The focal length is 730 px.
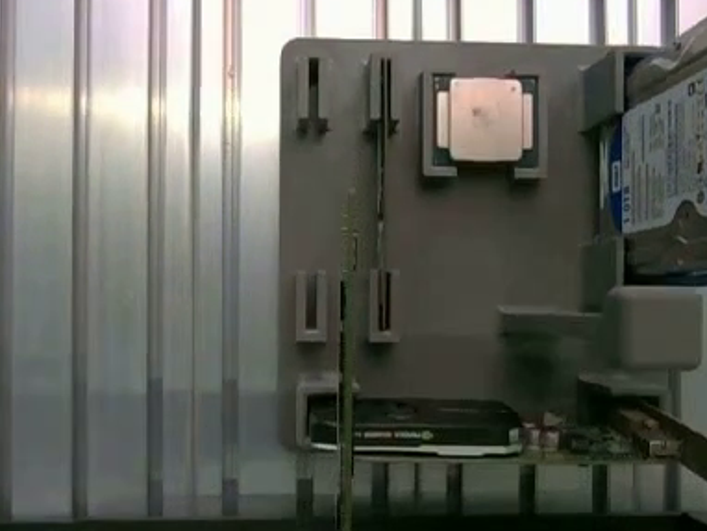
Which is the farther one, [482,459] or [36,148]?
[36,148]

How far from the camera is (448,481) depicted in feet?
1.266

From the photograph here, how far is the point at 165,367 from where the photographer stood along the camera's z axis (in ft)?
1.236

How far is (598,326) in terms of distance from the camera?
27.2 centimetres

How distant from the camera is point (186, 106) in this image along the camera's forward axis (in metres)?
0.388

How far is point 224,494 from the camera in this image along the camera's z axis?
1.229ft

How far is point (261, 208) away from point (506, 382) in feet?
0.518

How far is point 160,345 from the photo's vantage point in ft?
1.238

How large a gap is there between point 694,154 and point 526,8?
0.496ft

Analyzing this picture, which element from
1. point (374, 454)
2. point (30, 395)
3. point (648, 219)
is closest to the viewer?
point (374, 454)

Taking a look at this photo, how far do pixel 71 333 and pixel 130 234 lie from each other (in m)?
0.061

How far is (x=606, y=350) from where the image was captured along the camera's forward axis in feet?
0.871

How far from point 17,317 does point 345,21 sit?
9.25 inches

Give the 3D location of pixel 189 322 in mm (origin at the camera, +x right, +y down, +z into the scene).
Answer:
(-86, 30, 380)

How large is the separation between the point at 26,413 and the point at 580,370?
29.3 cm

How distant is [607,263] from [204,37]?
0.786 feet

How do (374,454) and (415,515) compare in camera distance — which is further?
(415,515)

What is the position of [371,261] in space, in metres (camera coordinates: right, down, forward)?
(0.009, -0.002, 0.382)

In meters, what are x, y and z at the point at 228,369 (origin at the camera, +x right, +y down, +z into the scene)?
(-0.066, 0.055, 0.379)

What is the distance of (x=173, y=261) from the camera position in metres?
0.382

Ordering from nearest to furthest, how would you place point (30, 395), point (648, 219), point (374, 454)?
point (374, 454) < point (648, 219) < point (30, 395)

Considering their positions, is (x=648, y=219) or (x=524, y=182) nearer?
(x=648, y=219)

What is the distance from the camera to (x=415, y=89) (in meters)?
0.391
